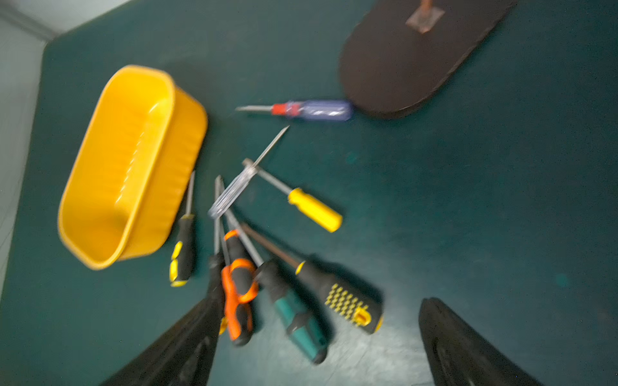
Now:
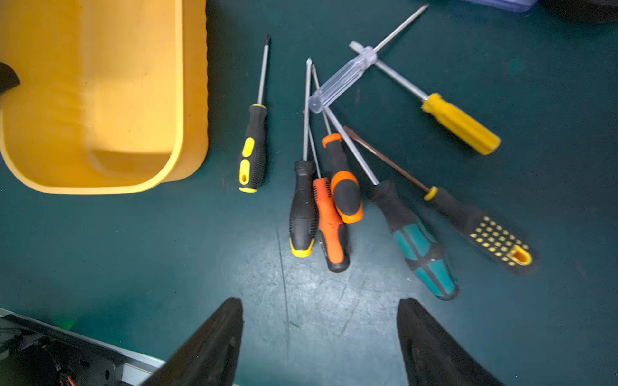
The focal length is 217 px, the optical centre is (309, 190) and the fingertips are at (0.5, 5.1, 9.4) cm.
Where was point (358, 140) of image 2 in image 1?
[249, 232]
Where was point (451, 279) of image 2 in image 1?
[315, 344]
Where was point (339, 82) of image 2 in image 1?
[228, 193]
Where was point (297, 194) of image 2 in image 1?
[210, 282]
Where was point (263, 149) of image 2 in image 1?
[191, 247]
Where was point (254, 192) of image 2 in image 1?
[184, 283]
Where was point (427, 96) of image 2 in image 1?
[291, 191]
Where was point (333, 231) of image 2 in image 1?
[233, 311]
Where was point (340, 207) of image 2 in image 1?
[236, 290]
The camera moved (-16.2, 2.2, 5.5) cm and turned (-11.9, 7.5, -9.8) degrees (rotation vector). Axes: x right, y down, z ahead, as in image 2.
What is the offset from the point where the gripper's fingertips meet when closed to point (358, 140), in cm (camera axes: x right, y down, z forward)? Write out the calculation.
In image 1: (249, 232)
Lens distortion: small
With the camera's turn undone = (249, 232) rotated by (11.9, -7.5, 9.8) degrees = (215, 174)
Shift in x = 215 − 358 = -143 px
Pixels from centre = 215 − 309 = -94 px
Depth = (focal length × move right − pixels from centre × move ahead) / shift = (217 × (-16.2) − (-94) × 5.5) / (-143) = (-3515.4 − (-517)) / (-143) = -2998.4 / (-143) = 21.0 cm
Right of the camera ≈ 4.7 cm
Down from the camera ≈ -4.6 cm
From the fingertips = (right, down, depth) − fingertips = (4.7, -4.6, 21.0) − (0.5, 5.1, 9.4) = (4.2, -9.7, 11.6) cm
If I closed now, would that point be between the fingertips? no
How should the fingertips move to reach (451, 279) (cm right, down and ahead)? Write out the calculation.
In image 1: (315, 344)
Lens distortion: small
With the camera's turn undone = (315, 344) rotated by (11.9, -7.5, 9.8) degrees = (267, 282)
Shift in x = 267 − 451 = -184 px
Pixels from centre = 267 − 309 = -42 px
Depth = (focal length × move right − pixels from centre × move ahead) / shift = (217 × (-16.2) − (-42) × 5.5) / (-184) = (-3515.4 − (-231)) / (-184) = -3284.4 / (-184) = 17.9 cm
Right of the camera ≈ 11.7 cm
Down from the camera ≈ 6.9 cm
From the fingertips = (right, down, depth) − fingertips = (11.7, 6.9, 17.9) − (0.5, 5.1, 9.4) = (11.2, 1.8, 8.5) cm
If I closed now, would that point be between the fingertips? no
